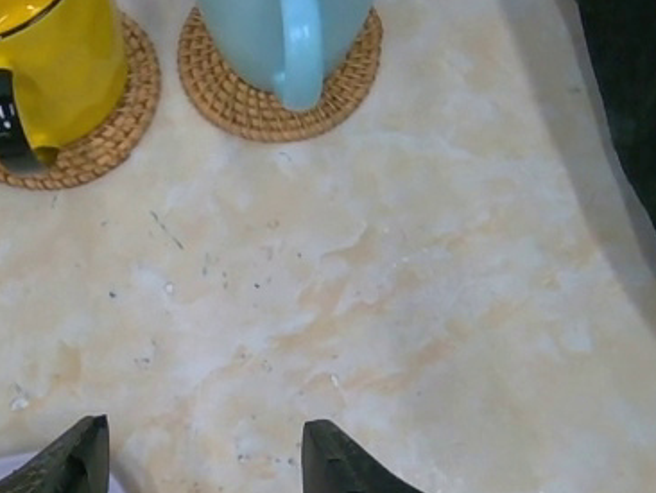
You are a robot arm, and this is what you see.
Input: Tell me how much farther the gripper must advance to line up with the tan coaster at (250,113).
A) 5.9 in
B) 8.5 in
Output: B
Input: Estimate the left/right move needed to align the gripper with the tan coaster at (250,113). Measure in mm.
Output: 17 mm right
